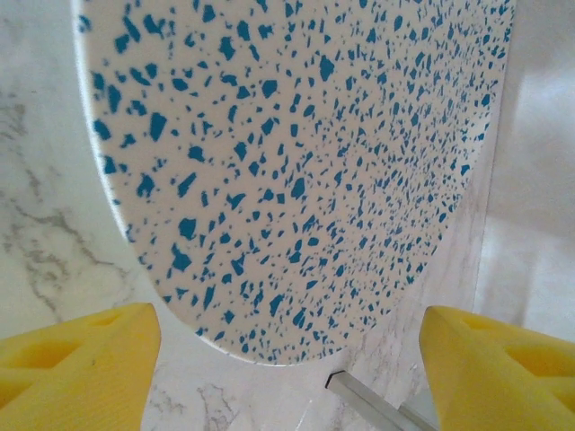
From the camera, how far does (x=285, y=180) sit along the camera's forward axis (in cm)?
12.3

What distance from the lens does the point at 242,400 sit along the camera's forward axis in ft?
0.539

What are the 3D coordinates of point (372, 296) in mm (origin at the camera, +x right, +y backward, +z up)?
(47, -193, -46)

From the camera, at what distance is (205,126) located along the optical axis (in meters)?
0.093

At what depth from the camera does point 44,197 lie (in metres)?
0.081

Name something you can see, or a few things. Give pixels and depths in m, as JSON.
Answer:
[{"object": "blue-speckled plate", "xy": [296, 162], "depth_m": 0.124}]

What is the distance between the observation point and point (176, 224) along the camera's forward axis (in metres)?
0.092

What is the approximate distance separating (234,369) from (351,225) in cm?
8.3

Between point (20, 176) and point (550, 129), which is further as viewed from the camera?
point (550, 129)

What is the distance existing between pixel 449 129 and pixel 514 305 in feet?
1.205

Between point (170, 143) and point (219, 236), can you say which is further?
point (219, 236)

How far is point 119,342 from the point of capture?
7.6cm

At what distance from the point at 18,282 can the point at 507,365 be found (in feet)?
0.349

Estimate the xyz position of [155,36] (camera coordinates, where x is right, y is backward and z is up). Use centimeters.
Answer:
(-2.8, -7.5, 3.8)

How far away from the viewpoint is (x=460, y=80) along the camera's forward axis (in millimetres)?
195

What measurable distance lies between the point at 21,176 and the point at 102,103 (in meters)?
0.028

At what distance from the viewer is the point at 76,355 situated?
0.216 ft
